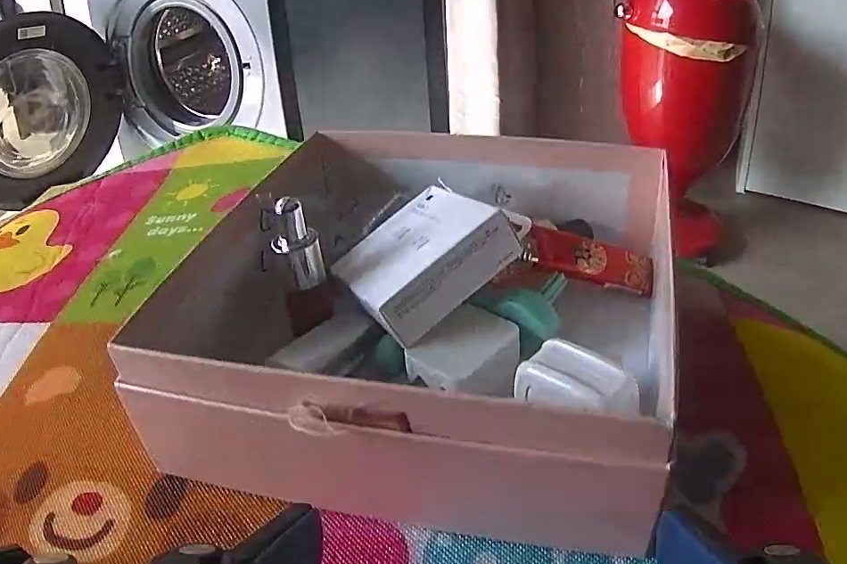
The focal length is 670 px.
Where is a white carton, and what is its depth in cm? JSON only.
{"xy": [431, 272], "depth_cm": 27.0}
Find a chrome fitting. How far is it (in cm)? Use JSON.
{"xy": [298, 247], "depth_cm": 27.2}
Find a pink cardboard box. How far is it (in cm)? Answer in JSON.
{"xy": [407, 450], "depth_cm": 20.5}
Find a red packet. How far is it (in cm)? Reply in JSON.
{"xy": [591, 264], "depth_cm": 32.2}
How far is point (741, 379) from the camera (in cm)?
29.1
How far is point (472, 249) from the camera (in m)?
0.276
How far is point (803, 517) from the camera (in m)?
0.231
